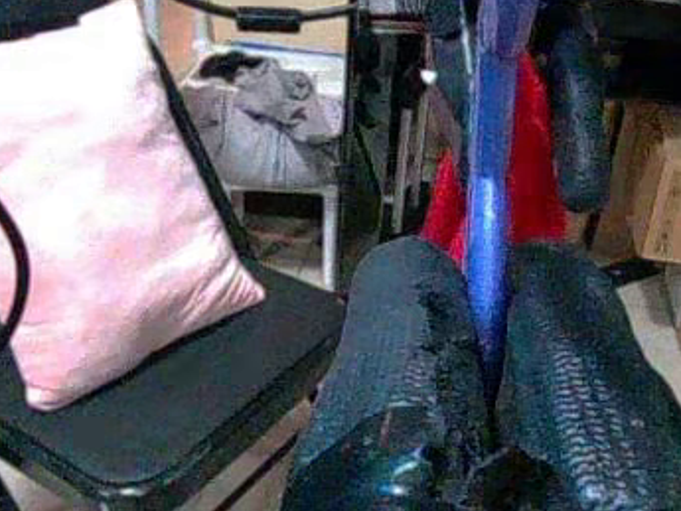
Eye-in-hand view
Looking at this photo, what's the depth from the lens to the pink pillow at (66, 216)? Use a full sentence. The pink pillow at (66, 216) appears at a camera distance of 828 mm.
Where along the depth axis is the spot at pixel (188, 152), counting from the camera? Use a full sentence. The spot at pixel (188, 152) has a depth from the camera of 905 mm.
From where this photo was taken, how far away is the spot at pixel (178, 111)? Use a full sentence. In this image, the depth of the spot at pixel (178, 111) is roughly 926 mm.
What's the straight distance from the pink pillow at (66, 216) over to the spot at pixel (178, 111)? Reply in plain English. Straight-line distance, the pink pillow at (66, 216) to the spot at pixel (178, 111): 183 mm.
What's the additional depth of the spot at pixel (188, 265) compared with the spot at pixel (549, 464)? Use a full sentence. Depth-wise, the spot at pixel (188, 265) exceeds the spot at pixel (549, 464) by 830 mm.
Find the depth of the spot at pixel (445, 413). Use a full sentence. The z-distance from the camera to the spot at pixel (445, 413) is 63 mm.
